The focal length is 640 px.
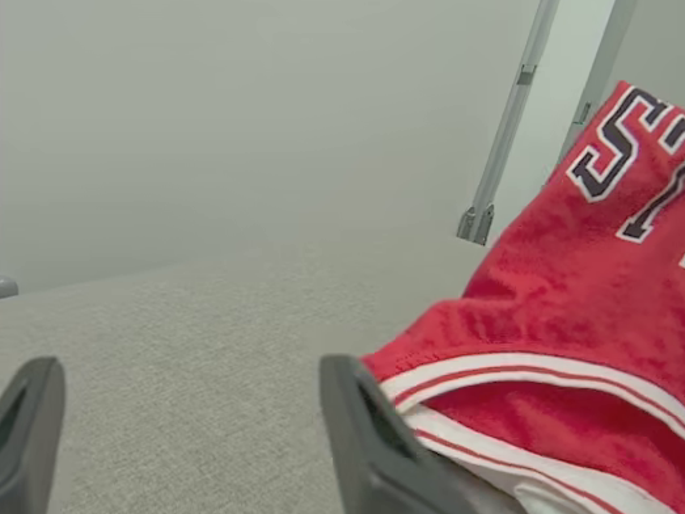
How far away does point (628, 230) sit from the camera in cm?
32.8

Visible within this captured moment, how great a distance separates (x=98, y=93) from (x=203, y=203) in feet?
0.713

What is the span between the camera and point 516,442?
11.58 inches

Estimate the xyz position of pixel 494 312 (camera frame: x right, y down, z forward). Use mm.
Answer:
(69, 27, 321)

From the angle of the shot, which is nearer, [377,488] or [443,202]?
[377,488]

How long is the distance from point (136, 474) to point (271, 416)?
0.244ft

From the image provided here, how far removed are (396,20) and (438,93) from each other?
0.179 m

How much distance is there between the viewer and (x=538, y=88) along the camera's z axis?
1.244 m

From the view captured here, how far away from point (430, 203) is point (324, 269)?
0.753 metres

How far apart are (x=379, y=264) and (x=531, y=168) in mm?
795

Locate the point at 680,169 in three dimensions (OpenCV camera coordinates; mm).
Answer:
(148, -38, 324)

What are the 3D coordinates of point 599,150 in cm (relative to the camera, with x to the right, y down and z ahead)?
(11.6, -4.9, 33.2)

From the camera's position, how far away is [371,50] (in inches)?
37.60

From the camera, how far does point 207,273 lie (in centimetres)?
46.3

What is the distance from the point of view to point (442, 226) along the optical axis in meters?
1.288

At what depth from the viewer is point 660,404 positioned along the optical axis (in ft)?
0.941

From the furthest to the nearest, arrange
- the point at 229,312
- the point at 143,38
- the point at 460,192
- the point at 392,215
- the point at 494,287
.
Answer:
the point at 460,192, the point at 392,215, the point at 143,38, the point at 229,312, the point at 494,287

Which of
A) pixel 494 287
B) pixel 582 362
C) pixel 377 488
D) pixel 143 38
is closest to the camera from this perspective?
pixel 377 488

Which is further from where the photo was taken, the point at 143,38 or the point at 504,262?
the point at 143,38

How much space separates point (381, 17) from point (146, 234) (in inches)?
17.77

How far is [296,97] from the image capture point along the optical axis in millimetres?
883

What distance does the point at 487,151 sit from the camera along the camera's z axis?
129.9 centimetres
